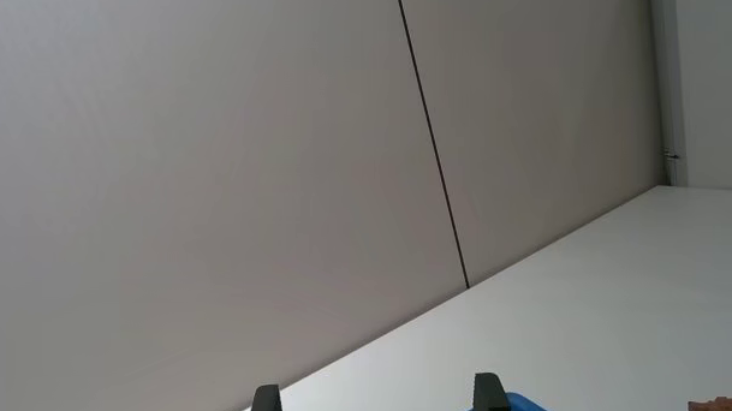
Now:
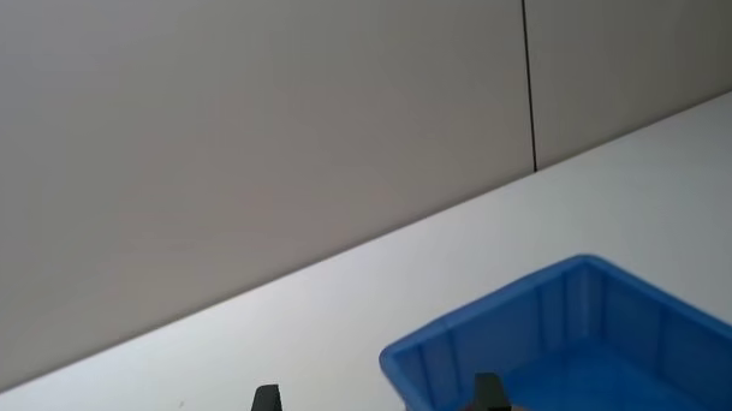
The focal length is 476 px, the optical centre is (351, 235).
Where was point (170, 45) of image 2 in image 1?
[87, 206]
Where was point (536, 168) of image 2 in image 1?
[468, 285]
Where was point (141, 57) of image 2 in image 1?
[57, 220]
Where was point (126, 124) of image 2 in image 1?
[40, 286]
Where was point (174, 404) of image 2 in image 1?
out of view
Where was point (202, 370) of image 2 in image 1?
out of view
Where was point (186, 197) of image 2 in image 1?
[106, 354]
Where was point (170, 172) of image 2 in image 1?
[87, 330]
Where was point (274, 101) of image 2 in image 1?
[197, 249]
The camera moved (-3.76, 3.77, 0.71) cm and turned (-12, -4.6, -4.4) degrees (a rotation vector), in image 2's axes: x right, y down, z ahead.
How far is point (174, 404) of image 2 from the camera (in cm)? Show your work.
In image 1: out of view, so can't triangulate
Estimated depth ≈ 39.4 cm
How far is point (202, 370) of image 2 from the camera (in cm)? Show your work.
In image 1: out of view, so can't triangulate
Estimated depth ≈ 42.5 cm
